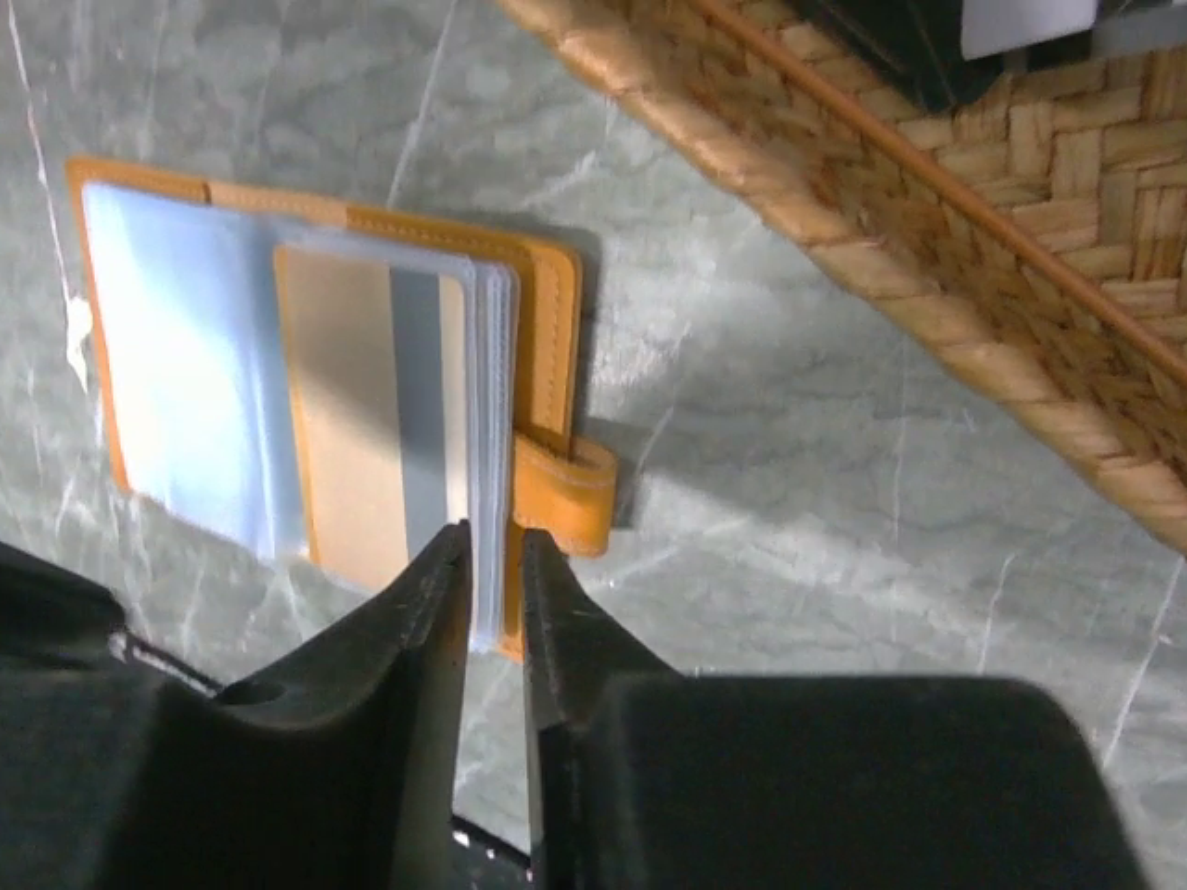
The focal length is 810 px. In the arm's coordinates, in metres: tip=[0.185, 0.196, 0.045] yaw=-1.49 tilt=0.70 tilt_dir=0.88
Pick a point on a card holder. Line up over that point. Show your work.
Card holder: at (277, 297)
Where the gripper would land: (559, 491)
Error right in the image ~ -0.074 m
Error up in the image ~ 0.033 m
Image right, in the arm's axes = (cos(yaw), sin(yaw)) = (cos(-1.49), sin(-1.49)) = (0.081, -0.997)
Image up, in the arm's axes = (-sin(yaw), cos(yaw)) = (0.997, 0.081)
Move = error right * image right + error up * image up = -0.074 * (0.081, -0.997) + 0.033 * (0.997, 0.081) = (0.027, 0.076) m
New position = tip + move = (0.185, 0.196) + (0.027, 0.076) = (0.212, 0.272) m
Distance to move = sqrt(0.027**2 + 0.076**2) = 0.081 m
Lined up already (within 0.02 m)? 0.081 >= 0.02, so no
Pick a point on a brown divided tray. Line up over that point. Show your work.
Brown divided tray: at (1052, 223)
Where the gripper would land: (559, 491)
Error right in the image ~ 0.076 m
Error up in the image ~ 0.059 m
Image right, in the arm's axes = (cos(yaw), sin(yaw)) = (cos(-1.49), sin(-1.49)) = (0.081, -0.997)
Image up, in the arm's axes = (-sin(yaw), cos(yaw)) = (0.997, 0.081)
Move = error right * image right + error up * image up = 0.076 * (0.081, -0.997) + 0.059 * (0.997, 0.081) = (0.065, -0.071) m
New position = tip + move = (0.185, 0.196) + (0.065, -0.071) = (0.250, 0.125) m
Distance to move = sqrt(0.065**2 + (-0.071)**2) = 0.096 m
Lined up already (within 0.02 m)? 0.096 >= 0.02, so no
